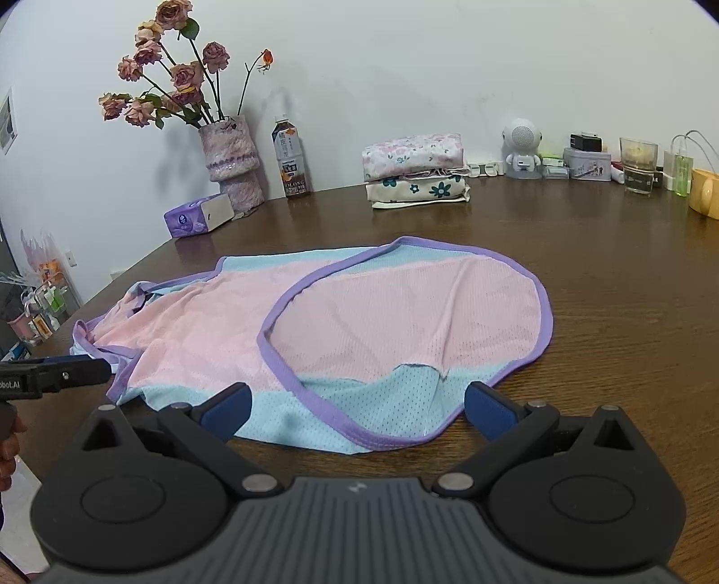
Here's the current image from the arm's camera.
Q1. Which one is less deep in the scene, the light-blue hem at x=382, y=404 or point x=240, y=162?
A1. The light-blue hem at x=382, y=404.

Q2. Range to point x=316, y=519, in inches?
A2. About 1.8in.

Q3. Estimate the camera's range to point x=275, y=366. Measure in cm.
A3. About 24.1cm.

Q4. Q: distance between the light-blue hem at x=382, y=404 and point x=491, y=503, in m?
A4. About 0.146m.

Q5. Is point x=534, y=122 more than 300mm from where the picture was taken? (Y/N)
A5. Y.

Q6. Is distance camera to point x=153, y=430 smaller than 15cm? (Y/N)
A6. Y.

